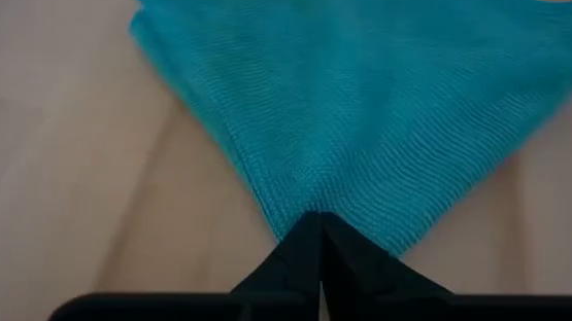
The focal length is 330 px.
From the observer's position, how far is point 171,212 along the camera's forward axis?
0.117m

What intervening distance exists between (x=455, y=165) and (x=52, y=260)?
141 mm

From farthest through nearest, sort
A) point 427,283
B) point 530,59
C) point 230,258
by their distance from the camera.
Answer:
point 530,59 > point 230,258 > point 427,283

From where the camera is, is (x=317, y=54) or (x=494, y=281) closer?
(x=494, y=281)

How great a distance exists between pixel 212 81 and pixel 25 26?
0.297ft

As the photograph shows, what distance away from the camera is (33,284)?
104 mm

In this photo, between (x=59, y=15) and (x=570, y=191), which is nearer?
(x=570, y=191)

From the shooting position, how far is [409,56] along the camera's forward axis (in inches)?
5.49

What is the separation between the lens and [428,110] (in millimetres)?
128

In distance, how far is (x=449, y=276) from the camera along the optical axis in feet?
0.368

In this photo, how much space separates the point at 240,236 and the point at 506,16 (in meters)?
0.146

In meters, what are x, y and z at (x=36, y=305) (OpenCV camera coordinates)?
(-0.077, 0.045, 0.101)

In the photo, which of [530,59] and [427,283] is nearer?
[427,283]

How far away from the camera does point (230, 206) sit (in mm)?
119

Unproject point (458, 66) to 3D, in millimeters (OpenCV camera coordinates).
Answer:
(70, -38, 134)

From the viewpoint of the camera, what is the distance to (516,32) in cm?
14.1

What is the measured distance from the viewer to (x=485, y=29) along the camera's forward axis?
0.467ft

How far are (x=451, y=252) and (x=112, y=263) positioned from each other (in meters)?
0.115

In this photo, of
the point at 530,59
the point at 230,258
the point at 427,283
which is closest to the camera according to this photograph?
the point at 427,283

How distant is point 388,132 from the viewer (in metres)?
0.126

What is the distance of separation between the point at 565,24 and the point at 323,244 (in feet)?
0.489

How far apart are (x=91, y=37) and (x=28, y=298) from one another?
4.23 inches

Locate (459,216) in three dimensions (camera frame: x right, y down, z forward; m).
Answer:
(0.064, 0.021, 0.121)
